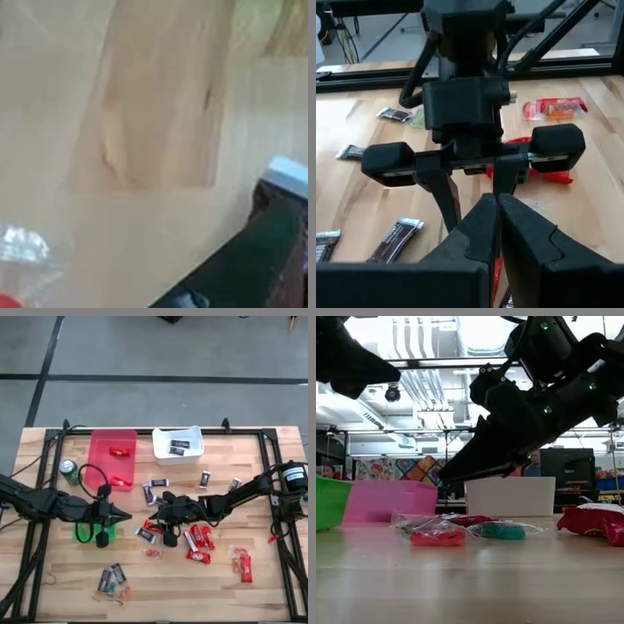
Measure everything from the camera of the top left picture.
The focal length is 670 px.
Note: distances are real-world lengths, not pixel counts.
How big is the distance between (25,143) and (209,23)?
0.069 meters

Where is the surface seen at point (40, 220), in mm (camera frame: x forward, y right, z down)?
(197, -29, 18)

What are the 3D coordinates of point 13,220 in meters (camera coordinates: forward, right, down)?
(0.200, -0.036, 0.018)

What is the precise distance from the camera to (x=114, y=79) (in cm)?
22.3

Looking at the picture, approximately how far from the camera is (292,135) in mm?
191

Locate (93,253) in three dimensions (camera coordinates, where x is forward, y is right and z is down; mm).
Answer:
(186, -14, 26)

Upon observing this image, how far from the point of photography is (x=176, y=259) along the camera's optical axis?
0.584ft

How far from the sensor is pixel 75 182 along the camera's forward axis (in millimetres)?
202

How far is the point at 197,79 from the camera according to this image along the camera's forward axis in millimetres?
214

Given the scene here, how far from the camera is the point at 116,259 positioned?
0.601ft

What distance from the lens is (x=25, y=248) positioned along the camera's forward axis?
0.191m

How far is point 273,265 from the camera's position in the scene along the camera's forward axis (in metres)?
0.079

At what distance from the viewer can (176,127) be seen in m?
0.204

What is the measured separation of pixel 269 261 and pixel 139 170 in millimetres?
120
